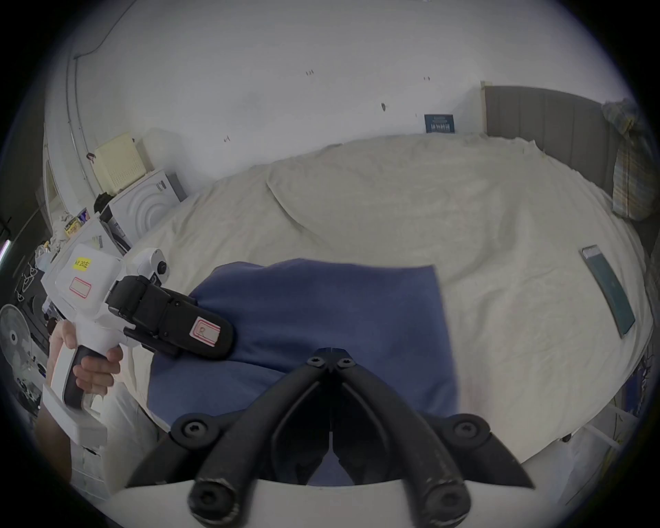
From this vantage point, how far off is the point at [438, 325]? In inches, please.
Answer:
5.1in
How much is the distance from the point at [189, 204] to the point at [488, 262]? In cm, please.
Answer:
114.6cm
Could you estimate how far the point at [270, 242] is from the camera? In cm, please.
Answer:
31.4cm
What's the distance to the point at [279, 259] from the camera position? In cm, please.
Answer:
27.5cm
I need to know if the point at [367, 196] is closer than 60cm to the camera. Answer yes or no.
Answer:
Yes
